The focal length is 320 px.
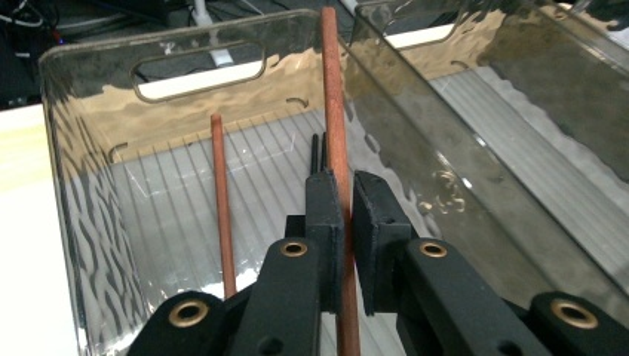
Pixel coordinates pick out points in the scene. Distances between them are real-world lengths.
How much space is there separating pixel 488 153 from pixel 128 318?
0.18m

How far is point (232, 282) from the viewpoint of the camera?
17.5cm

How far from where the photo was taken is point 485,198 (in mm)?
166

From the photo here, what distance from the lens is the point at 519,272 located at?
0.13 meters

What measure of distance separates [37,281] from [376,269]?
18.6cm

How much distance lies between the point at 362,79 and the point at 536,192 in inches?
6.52

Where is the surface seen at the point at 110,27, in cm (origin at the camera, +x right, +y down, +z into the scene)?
(-80.0, -59.2, 125.8)

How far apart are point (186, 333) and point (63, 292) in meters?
0.16

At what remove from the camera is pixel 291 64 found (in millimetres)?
230

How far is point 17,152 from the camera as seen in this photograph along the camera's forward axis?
8.10 inches

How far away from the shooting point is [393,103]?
0.17 meters

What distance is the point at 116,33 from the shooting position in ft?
4.07

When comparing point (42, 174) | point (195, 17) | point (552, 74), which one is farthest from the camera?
point (195, 17)

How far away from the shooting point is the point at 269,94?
0.24 m

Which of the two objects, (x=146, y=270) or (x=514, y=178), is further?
(x=146, y=270)

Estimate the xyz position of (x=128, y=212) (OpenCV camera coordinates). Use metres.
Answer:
(-0.112, 0.022, 0.194)

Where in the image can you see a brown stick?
(334,125)

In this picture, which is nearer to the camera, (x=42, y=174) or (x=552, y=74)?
(x=42, y=174)
